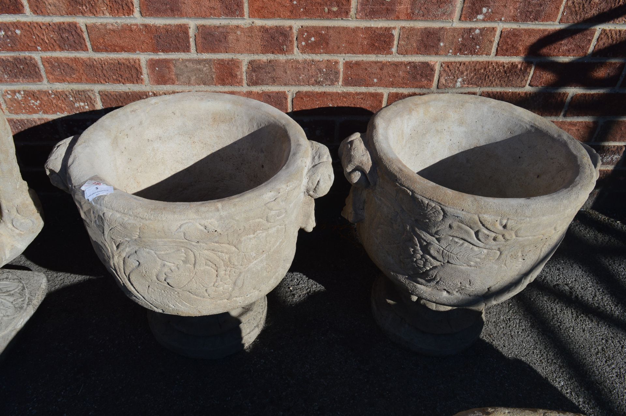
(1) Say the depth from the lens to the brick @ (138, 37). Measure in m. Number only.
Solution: 1.31
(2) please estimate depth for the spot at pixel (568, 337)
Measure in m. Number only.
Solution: 1.36
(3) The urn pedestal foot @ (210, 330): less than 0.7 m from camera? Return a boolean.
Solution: false
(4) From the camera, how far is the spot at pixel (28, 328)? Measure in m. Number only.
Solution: 1.32
